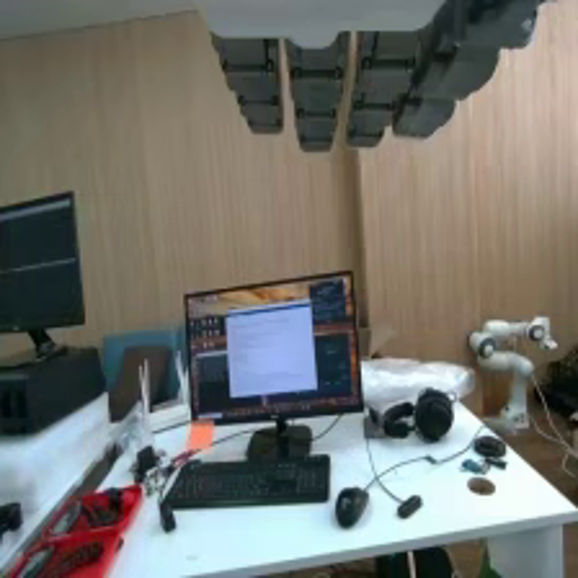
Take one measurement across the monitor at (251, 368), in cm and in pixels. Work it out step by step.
Actual size ~ 52.6 cm
Edge pixels: (191, 374), (358, 360)
Size in the image = sqrt((358 - 191)**2 + (374 - 360)**2) = 168 px
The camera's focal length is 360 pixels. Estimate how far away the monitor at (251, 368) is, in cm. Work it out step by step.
Depth = focal length * actual size / size in the image = 360 * 52.6 / 168 = 112.7 cm
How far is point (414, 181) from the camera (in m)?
2.434
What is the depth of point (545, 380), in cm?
267.3
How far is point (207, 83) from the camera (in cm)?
233.4
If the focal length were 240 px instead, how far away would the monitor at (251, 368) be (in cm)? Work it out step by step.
Depth = focal length * actual size / size in the image = 240 * 52.6 / 168 = 75.1 cm
